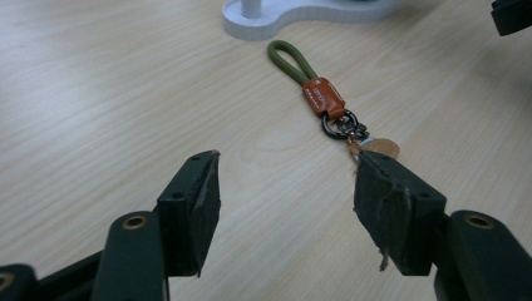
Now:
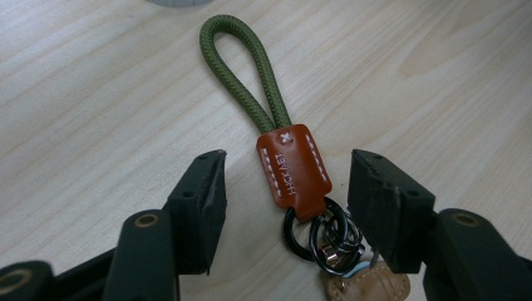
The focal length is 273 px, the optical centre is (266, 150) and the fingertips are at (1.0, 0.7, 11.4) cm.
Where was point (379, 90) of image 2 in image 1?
[366, 73]
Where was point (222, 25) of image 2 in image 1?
[280, 45]
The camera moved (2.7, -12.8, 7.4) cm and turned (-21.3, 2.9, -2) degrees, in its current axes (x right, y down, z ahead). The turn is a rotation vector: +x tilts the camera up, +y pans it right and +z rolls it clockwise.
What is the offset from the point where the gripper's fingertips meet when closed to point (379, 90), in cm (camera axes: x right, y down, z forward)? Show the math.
Same point in image 1: (366, 73)
Lens distortion: small
With the camera's turn undone = (366, 73) rotated by (21.3, -2.9, 2) degrees = (374, -49)
Disparity in y = -49 − 90 = -139 px
Pixels from centre = -49 − 150 = -199 px
Depth = (focal length × move down − pixels from centre × move ahead) ÷ disparity = (273 × (-12.8) − (-199) × 7.4) ÷ (-139) = (-3494.4 − (-1472.6)) ÷ (-139) = -2021.8 ÷ (-139) = 14.5 cm
Right of the camera = (x − centre x) × depth ÷ focal length = (379 − 266) × 14.5 ÷ 273 = 6.0 cm
Down from the camera = (y − centre y) × depth ÷ focal length = (90 − 150) × 14.5 ÷ 273 = -3.2 cm
Offset = (right, down, depth) − fingertips = (6.0, -3.2, 14.5) − (1.0, 0.7, 11.4) = (5.0, -3.9, 3.1) cm
Is that point where the fingertips would close? no
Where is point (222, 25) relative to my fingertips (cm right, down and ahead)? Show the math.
Same point in image 1: (280, 45)
Lens distortion: small
With the camera's turn undone = (280, 45) rotated by (21.3, -2.9, 2) degrees = (275, -98)
Disparity in y = -98 − 25 = -123 px
Pixels from centre = -98 − 150 = -248 px
Depth = (focal length × move down − pixels from centre × move ahead) ÷ disparity = (273 × (-12.8) − (-248) × 7.4) ÷ (-123) = (-3494.4 − (-1835.2)) ÷ (-123) = -1659.2 ÷ (-123) = 13.5 cm
Right of the camera = (x − centre x) × depth ÷ focal length = (222 − 266) × 13.5 ÷ 273 = -2.2 cm
Down from the camera = (y − centre y) × depth ÷ focal length = (25 − 150) × 13.5 ÷ 273 = -6.2 cm
Offset = (right, down, depth) − fingertips = (-2.2, -6.2, 13.5) − (1.0, 0.7, 11.4) = (-3.2, -6.9, 2.1) cm
Is that point where the fingertips would close? no
